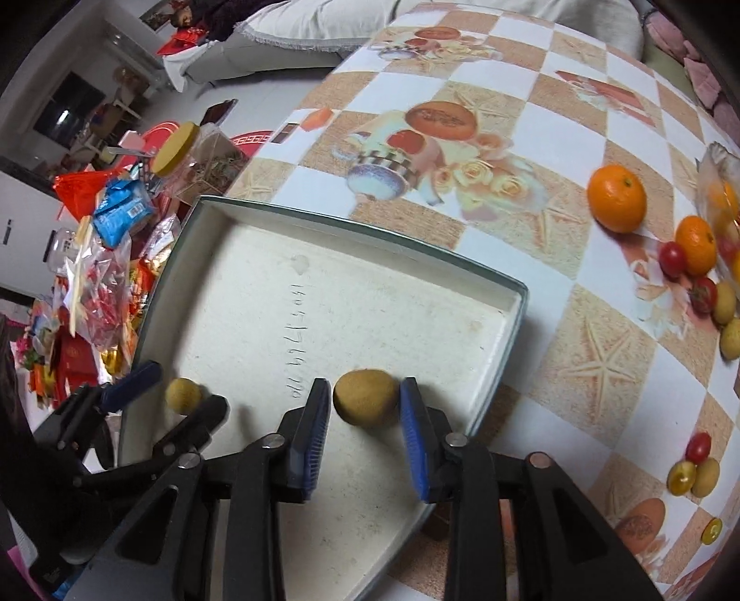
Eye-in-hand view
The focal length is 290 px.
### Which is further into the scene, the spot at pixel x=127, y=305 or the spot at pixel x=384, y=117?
The spot at pixel x=127, y=305.

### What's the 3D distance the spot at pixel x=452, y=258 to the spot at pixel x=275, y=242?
0.115 meters.

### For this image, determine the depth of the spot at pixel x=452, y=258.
0.106 meters.

